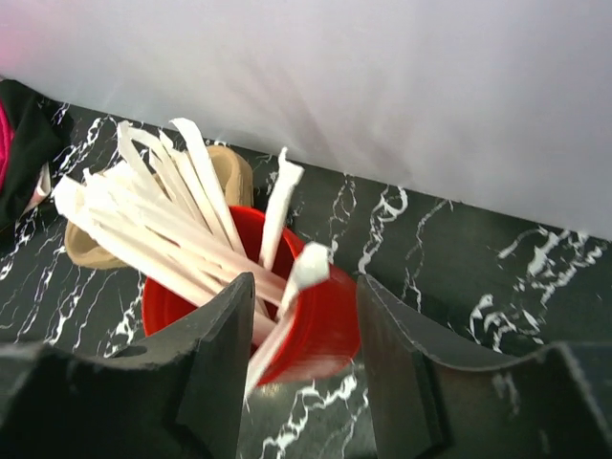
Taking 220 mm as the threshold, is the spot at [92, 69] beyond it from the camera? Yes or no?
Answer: Yes.
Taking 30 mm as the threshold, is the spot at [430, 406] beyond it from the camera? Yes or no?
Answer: Yes.
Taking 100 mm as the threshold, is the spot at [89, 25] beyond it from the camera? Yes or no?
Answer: Yes.
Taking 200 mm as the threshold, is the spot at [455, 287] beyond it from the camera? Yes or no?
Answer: Yes.
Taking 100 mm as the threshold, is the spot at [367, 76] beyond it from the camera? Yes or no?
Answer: Yes.
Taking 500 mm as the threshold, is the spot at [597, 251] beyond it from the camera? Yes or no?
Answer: No.
